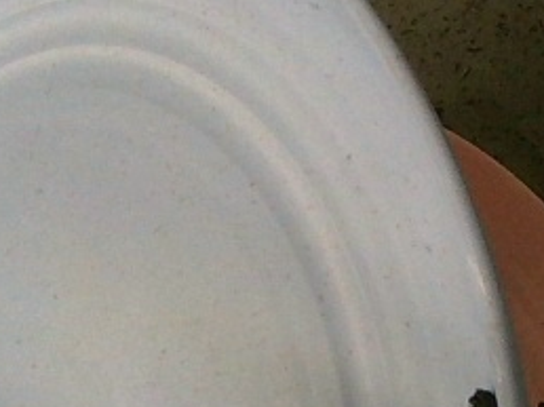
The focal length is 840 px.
| the blue plate located at (72, 296) z distance from camera | 15.9 cm |
| the blue plate located at (72, 296) to the surface at (351, 351) dist | 5.8 cm |
| the surface at (351, 351) z distance from camera | 12.4 cm |
| the surface at (57, 355) depth value | 15.9 cm |
| depth to the surface at (91, 241) | 15.8 cm |
